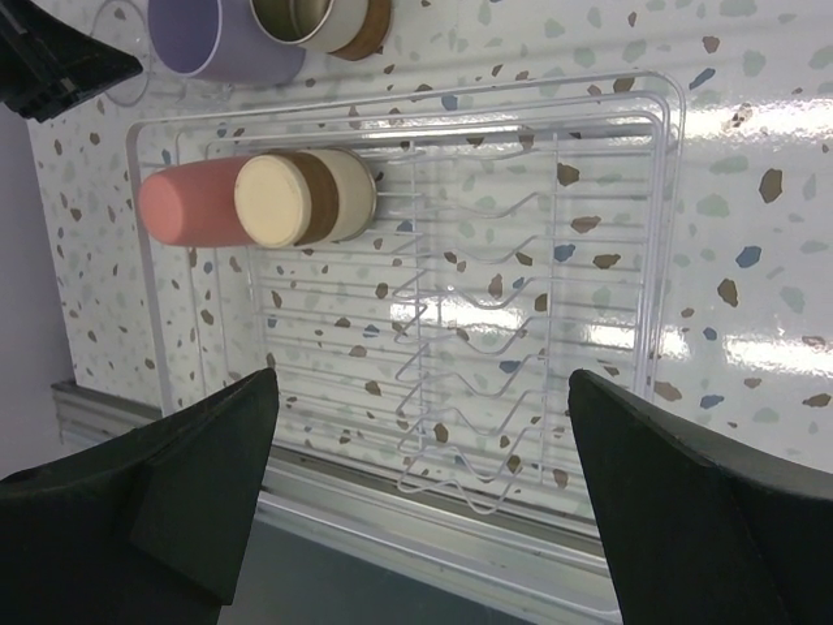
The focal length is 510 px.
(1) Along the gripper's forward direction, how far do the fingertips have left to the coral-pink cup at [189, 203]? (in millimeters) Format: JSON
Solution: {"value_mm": 221}
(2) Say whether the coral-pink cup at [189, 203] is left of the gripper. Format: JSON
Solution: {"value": true}
